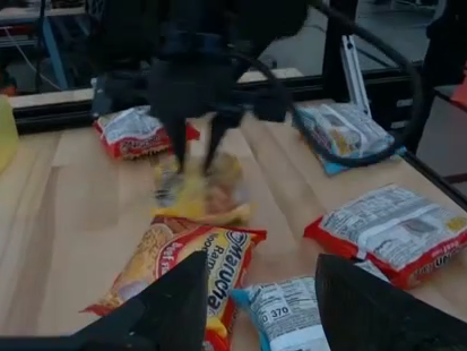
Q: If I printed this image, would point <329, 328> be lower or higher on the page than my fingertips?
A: In the image, point <329, 328> appears lower than the fingertips.
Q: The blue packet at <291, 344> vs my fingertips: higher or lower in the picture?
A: The blue packet at <291, 344> is lower in the picture.
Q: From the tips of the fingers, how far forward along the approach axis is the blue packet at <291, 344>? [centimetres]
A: I'd say 10.4cm.
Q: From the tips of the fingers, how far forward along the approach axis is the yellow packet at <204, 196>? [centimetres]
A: I'd say 26.9cm.
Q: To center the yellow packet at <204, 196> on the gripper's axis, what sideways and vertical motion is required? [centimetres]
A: Go 4.3cm to the left and 6.4cm down.
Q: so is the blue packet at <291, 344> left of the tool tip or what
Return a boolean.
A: False
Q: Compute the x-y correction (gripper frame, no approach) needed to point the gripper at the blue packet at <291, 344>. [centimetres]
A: You'd move 2.8cm to the right and 11.6cm down.
